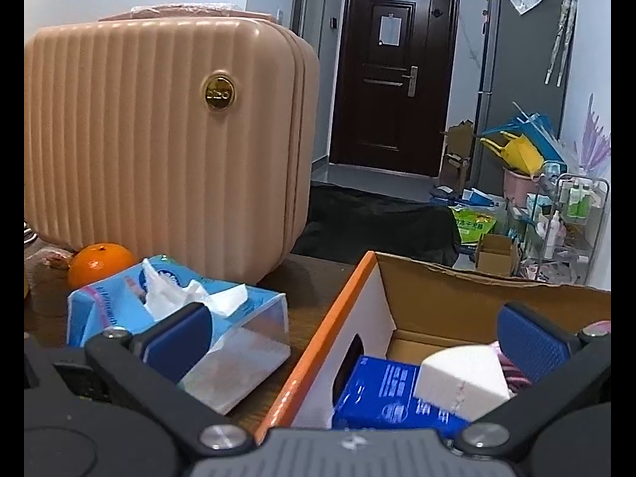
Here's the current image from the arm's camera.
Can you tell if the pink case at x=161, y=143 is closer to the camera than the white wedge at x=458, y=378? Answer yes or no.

No

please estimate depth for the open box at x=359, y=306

Around 27.7cm

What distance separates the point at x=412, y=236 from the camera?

Around 112.0cm

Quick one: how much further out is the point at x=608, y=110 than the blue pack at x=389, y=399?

Around 146.1cm

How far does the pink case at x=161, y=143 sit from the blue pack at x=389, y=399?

Around 26.3cm

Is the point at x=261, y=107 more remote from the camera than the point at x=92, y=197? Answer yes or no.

No

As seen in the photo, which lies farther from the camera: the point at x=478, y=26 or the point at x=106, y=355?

The point at x=478, y=26

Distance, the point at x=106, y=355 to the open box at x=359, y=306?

Around 20.4cm

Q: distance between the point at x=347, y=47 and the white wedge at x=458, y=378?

Around 453.4cm

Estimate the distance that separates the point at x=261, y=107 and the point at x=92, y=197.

Around 18.8cm

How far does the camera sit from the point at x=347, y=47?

Around 425.4cm

